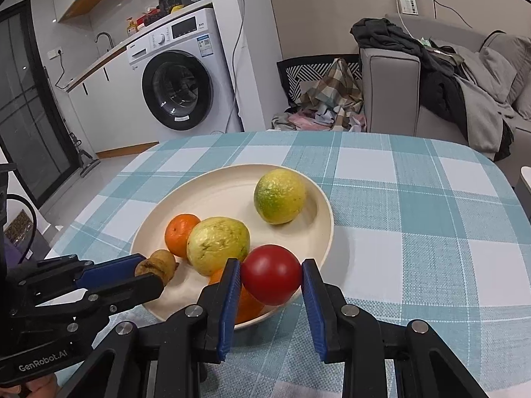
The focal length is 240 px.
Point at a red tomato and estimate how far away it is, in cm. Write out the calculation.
Pixel: (271, 272)
Edges: (248, 255), (294, 292)
Size in pixels = √((294 − 248)² + (292 − 255)²) = 59 px
Actual size ≈ 2.9 cm
Depth = focal length × actual size / size in pixels = 240 × 2.9 / 59 = 11.8 cm
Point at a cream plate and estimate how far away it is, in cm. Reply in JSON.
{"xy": [221, 192], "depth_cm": 28.0}
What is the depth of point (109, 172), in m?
1.63
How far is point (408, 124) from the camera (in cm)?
71.9
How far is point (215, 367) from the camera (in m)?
0.14
